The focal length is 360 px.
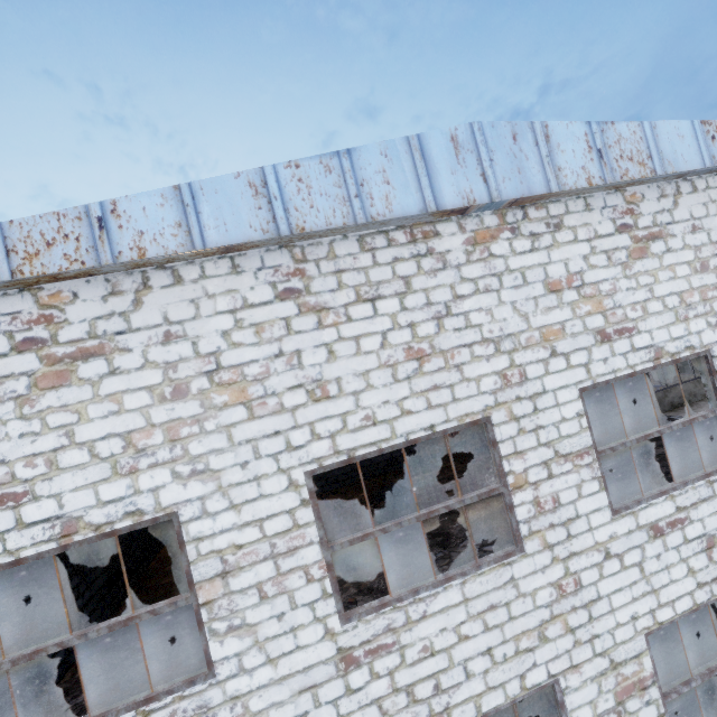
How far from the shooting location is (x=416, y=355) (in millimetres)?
5273

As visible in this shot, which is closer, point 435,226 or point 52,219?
point 52,219

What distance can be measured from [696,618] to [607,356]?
9.29 metres

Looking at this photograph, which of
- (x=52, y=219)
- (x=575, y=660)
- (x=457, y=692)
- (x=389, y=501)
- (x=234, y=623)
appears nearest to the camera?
(x=52, y=219)

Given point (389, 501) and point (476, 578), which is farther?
point (389, 501)

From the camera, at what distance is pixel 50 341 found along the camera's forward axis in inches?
172

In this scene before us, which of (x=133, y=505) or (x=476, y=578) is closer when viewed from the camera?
(x=133, y=505)

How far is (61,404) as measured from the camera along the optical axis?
433 centimetres

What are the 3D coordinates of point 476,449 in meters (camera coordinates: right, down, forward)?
(4.58, 3.54, 13.88)

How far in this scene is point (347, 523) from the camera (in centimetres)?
1062

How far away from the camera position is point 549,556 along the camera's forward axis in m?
5.44

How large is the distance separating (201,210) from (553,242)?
5384mm

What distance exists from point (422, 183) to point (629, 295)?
4067 millimetres

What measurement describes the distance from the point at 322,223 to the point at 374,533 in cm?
432

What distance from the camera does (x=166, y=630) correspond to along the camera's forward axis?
24.9ft

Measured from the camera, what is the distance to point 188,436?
4.58m

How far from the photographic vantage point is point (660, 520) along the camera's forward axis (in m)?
5.88

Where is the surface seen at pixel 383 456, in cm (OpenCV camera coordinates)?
(102, 396, 1450)

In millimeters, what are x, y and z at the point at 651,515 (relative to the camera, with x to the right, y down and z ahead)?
(4785, 2571, 5855)

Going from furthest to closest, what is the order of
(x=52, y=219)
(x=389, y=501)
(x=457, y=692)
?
(x=389, y=501) → (x=457, y=692) → (x=52, y=219)

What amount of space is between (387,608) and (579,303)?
5.52 meters

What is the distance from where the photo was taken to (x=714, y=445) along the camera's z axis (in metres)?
9.76

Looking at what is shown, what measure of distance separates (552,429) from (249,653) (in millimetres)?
5256
